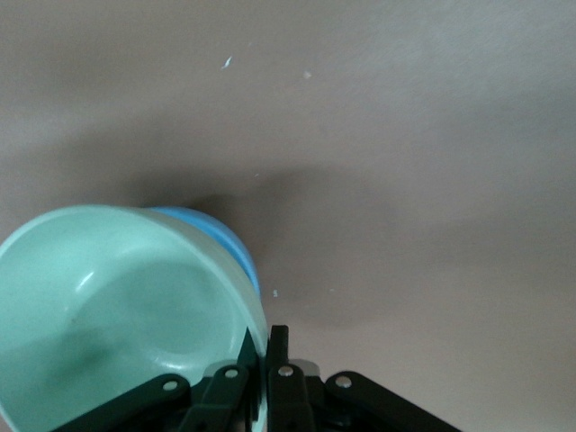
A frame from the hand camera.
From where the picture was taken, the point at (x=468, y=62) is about nine inches away.
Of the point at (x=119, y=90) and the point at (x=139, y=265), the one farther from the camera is the point at (x=119, y=90).
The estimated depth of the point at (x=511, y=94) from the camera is nine inches.
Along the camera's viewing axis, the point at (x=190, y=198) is ten inches out.
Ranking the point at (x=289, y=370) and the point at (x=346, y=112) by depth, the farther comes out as the point at (x=346, y=112).
